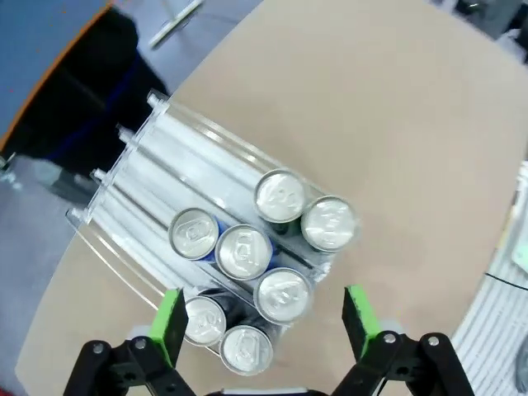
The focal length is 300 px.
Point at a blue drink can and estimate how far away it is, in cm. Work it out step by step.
Location: (195, 231)
Endpoints: (186, 257), (204, 210)
Apparent size = sqrt((204 - 186)^2 + (257 - 210)^2) = 50 px
Real size ≈ 4.9 cm
Depth = focal length * real size / apparent size = 300 * 4.9 / 50 = 29.4 cm
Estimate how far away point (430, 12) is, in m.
0.464
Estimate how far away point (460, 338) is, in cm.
45.1
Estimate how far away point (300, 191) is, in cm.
27.5
